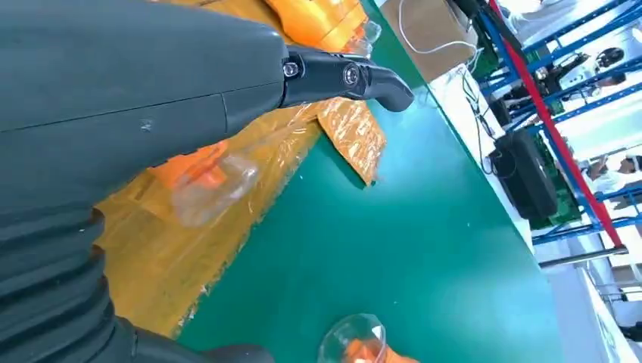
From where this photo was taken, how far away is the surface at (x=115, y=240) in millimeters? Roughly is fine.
~204 millimeters
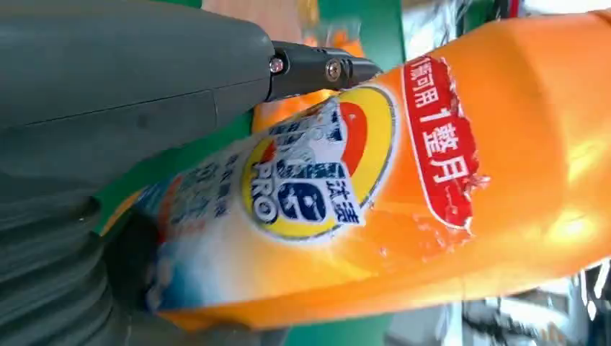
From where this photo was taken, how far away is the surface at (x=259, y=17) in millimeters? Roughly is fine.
~368 millimeters
